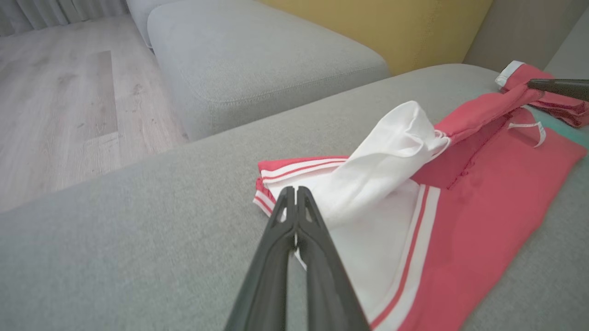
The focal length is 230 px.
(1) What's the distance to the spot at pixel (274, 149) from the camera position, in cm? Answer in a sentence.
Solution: The camera is separated from the spot at pixel (274, 149) by 27.9 centimeters.
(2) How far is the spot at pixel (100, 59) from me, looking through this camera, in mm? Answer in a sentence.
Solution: The spot at pixel (100, 59) appears at a camera distance of 1481 millimeters.
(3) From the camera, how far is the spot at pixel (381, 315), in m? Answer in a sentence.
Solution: The spot at pixel (381, 315) appears at a camera distance of 0.154 meters.
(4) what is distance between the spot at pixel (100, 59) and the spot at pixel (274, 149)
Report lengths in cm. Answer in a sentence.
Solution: Measured point to point, the spot at pixel (100, 59) and the spot at pixel (274, 149) are 194.0 centimeters apart.
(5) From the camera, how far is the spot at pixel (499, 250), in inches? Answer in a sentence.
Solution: The spot at pixel (499, 250) has a depth from the camera of 7.4 inches.
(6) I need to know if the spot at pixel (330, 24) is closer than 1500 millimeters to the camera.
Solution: Yes
